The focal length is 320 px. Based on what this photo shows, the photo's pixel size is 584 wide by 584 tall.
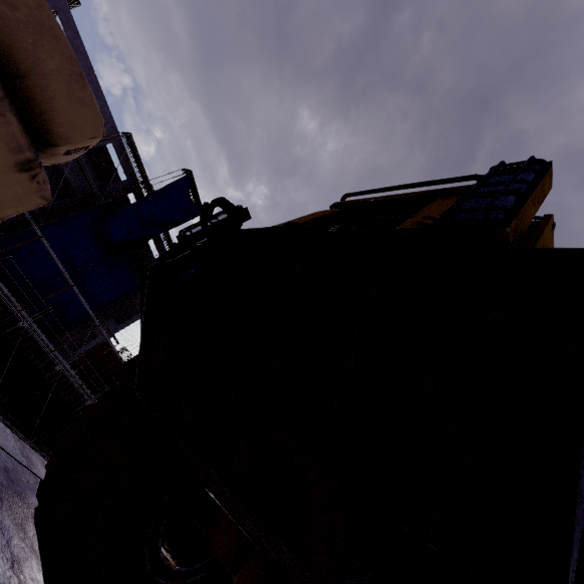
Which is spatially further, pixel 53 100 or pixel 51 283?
pixel 51 283

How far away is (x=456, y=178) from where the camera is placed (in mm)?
1985

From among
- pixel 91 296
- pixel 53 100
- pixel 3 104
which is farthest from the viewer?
pixel 91 296

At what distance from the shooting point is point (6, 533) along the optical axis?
2.39 metres

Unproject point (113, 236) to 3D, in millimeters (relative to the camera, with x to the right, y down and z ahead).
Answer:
(-14025, -4466, 25625)

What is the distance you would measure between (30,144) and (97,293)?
1190 inches

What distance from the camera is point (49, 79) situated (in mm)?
770

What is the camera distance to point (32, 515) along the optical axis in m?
2.95

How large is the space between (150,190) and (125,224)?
3491 mm

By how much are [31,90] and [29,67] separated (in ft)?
0.16

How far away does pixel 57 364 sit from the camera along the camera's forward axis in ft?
72.0

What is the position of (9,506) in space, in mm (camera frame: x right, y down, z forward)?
(-2237, 1688, 2688)

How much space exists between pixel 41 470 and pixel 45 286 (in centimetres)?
2522

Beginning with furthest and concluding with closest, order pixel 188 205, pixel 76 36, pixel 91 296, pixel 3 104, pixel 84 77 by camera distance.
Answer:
1. pixel 188 205
2. pixel 91 296
3. pixel 76 36
4. pixel 84 77
5. pixel 3 104

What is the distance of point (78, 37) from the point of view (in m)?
21.5

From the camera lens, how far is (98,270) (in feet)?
86.2

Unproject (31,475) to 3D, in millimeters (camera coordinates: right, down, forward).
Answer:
(-2752, 1924, 3567)

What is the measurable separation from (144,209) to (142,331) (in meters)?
28.2

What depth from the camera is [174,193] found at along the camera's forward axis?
28.2 meters

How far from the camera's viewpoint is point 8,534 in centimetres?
240

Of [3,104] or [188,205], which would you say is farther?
[188,205]

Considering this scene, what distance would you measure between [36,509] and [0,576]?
1.58 ft

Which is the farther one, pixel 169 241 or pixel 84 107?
pixel 169 241
